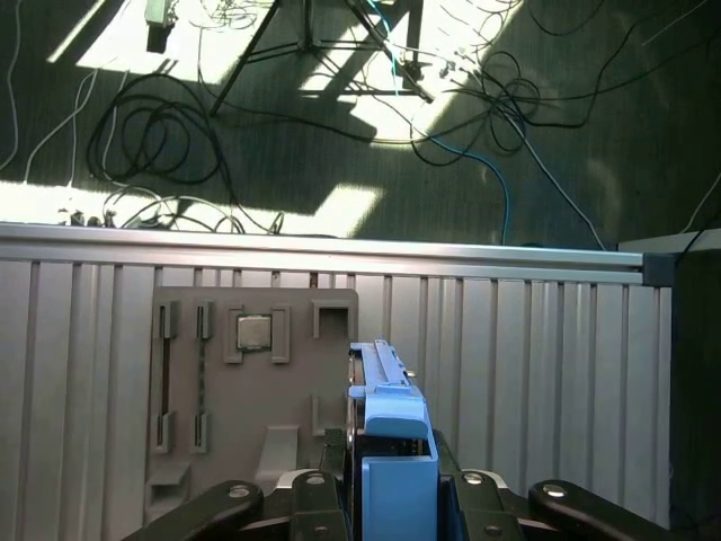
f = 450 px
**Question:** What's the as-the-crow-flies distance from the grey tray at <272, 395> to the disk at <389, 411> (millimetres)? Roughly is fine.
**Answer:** 355 millimetres

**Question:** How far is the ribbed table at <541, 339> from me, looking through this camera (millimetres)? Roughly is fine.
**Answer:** 502 millimetres

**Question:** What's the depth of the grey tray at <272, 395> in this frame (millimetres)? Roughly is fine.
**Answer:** 457 millimetres

